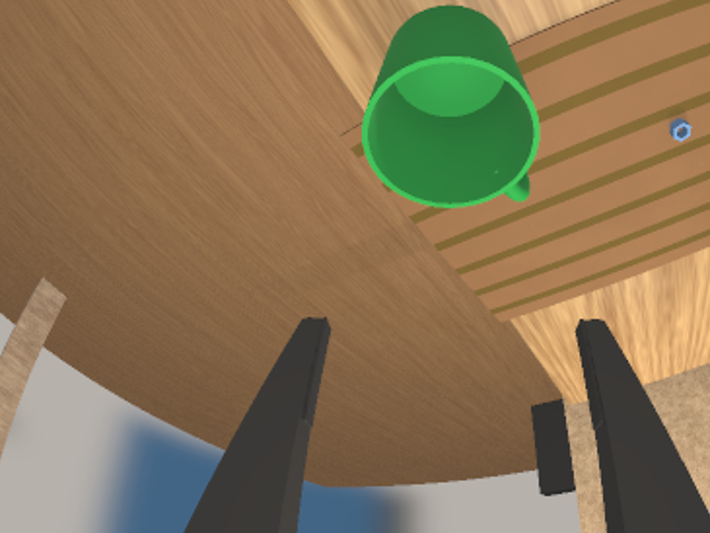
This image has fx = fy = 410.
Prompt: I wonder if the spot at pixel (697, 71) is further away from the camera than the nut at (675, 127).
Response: no

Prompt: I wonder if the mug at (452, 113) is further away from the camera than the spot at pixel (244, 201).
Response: no

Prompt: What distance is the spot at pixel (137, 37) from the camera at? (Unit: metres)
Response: around 0.948 m

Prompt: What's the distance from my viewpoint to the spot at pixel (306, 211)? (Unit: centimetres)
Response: around 135.7 cm

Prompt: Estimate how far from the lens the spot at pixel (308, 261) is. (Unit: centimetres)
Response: around 155.5 cm

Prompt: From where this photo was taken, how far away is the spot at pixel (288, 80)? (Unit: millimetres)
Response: around 1005 mm

